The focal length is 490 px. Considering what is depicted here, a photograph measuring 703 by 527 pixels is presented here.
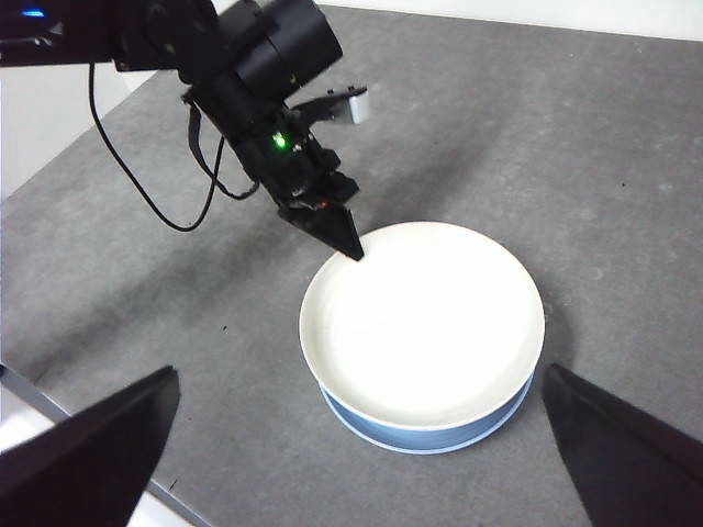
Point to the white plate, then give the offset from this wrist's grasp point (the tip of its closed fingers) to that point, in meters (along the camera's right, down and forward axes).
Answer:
[423, 323], offset (0.054, 0.024, 0.310)

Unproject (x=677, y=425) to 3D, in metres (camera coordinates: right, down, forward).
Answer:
(0.251, 0.130, 0.394)

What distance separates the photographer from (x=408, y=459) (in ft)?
1.367

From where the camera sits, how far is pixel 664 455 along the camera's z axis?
0.080 meters

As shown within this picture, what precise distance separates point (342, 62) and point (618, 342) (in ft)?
1.947

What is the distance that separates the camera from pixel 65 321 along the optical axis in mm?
583

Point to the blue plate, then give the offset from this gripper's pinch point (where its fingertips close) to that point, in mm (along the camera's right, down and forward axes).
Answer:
(439,440), offset (62, 113, 271)

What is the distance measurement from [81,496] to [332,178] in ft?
1.197

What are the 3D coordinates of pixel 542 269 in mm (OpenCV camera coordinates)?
(184, 8, 502)

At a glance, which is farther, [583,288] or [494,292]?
[583,288]

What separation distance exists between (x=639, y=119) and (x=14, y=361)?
782mm

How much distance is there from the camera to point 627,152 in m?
0.572

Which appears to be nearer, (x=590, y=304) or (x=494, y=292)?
(x=494, y=292)

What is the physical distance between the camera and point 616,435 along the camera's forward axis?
91 mm

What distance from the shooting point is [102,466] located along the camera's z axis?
0.092m

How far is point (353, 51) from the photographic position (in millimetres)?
816

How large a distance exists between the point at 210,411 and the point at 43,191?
0.492 metres

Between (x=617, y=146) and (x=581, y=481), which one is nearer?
(x=581, y=481)

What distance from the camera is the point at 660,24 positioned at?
0.672 meters
